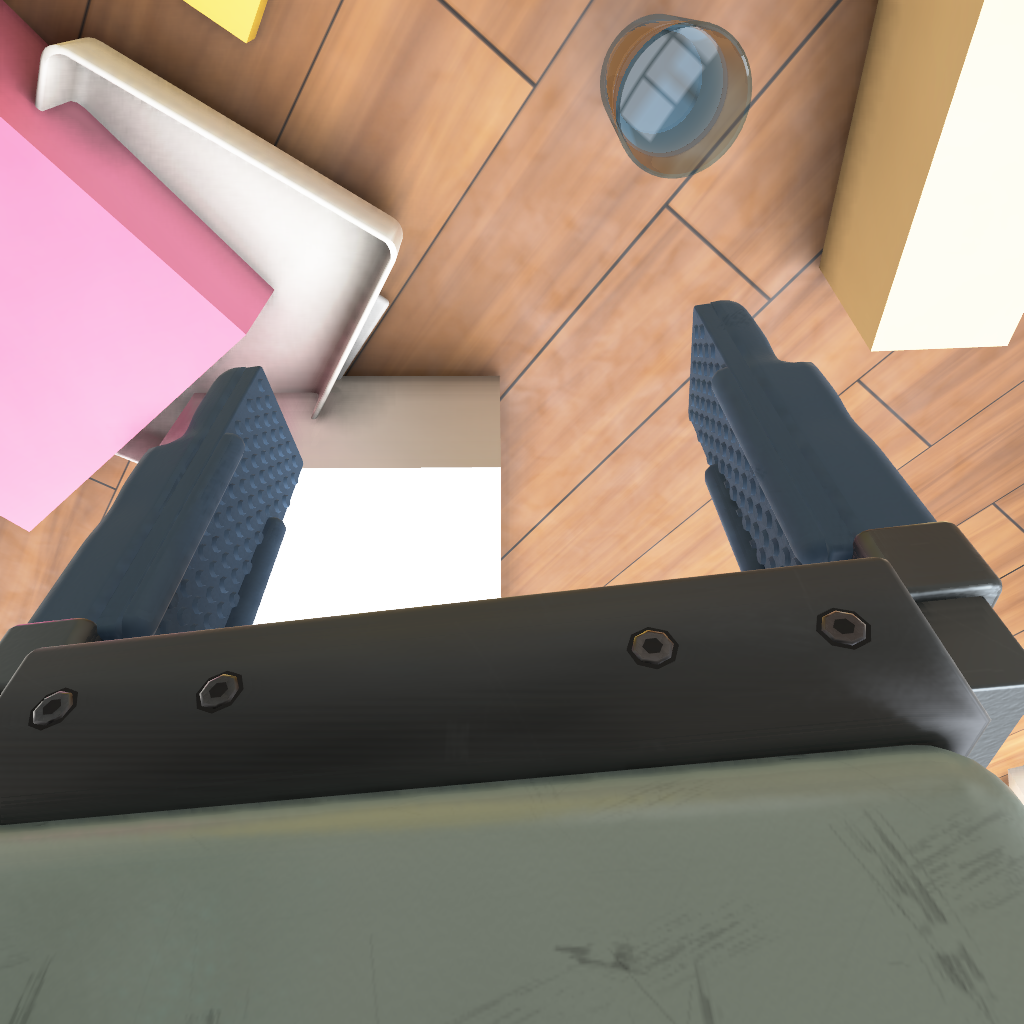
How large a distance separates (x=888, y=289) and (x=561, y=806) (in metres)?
0.430

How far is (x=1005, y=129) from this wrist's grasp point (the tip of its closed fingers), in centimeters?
34.7

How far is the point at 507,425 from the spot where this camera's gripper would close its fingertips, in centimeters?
44.3

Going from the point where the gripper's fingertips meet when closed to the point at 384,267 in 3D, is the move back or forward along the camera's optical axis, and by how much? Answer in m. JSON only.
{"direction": "forward", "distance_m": 0.286}

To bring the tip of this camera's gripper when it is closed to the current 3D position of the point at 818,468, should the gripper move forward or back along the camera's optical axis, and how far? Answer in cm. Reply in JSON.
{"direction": "back", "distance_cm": 5.9}

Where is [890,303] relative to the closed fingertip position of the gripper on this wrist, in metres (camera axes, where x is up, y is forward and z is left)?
(0.097, 0.239, -0.234)

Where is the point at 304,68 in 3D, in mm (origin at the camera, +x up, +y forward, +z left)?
(281, 411, 131)

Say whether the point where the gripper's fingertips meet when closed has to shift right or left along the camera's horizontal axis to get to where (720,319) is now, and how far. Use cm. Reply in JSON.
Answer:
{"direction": "right", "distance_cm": 4.9}

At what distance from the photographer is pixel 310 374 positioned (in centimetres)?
52.3

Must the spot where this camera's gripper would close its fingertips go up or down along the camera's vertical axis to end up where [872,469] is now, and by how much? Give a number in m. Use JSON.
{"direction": "down", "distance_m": 0.022}

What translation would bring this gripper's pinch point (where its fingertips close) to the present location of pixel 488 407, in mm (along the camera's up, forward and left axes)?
(55, 368, 12)

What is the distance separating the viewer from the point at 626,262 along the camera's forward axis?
49.6 centimetres

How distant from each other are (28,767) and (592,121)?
47.9 cm

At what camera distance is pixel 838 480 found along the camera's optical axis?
0.089m

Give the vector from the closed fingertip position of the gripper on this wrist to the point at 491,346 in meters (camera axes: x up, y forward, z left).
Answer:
(0.109, 0.388, 0.010)

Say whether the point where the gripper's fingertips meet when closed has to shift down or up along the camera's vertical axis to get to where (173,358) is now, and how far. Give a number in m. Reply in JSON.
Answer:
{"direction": "up", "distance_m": 0.074}

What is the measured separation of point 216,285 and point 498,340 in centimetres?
21.4

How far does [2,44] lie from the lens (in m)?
0.367

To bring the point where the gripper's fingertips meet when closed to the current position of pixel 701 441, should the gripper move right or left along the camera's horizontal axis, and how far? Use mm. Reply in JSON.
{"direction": "right", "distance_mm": 49}

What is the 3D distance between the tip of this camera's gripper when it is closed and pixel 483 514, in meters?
0.339
